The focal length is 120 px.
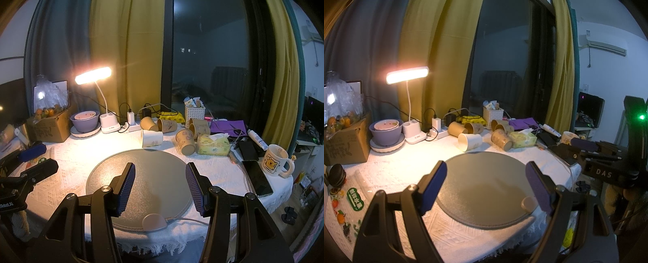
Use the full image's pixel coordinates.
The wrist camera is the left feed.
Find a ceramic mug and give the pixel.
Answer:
(275,161)

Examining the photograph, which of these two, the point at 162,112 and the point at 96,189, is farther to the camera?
the point at 162,112

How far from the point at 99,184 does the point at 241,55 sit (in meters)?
1.228

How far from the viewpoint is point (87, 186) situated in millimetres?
290

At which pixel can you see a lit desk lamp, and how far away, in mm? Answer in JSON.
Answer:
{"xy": [93, 75], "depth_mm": 411}

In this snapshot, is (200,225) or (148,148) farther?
(148,148)

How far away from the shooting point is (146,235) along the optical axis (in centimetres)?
18.9

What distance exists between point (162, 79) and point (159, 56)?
0.142 metres

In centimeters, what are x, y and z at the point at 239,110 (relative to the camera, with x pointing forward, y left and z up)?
(96.4, -72.3, 19.5)

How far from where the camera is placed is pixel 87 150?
44.3 centimetres

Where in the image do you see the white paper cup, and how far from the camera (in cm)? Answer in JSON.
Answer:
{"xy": [152, 138], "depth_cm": 47.1}

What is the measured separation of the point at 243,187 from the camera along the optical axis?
281 mm

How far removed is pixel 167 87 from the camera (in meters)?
0.678

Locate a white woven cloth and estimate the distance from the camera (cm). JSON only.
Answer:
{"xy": [66, 162], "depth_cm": 36.1}

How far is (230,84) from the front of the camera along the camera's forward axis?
32.27 inches

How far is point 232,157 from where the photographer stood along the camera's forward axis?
0.396 metres

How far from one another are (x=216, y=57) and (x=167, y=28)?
0.394 m

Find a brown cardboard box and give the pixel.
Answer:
[51,129]

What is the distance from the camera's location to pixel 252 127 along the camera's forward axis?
0.928 meters

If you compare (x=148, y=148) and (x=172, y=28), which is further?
(x=172, y=28)

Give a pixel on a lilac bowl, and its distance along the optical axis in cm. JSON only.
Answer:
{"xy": [85, 122], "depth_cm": 51.8}

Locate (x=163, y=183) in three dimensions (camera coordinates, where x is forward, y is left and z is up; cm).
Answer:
(32.2, -0.9, -14.1)

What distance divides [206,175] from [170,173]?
0.111 meters
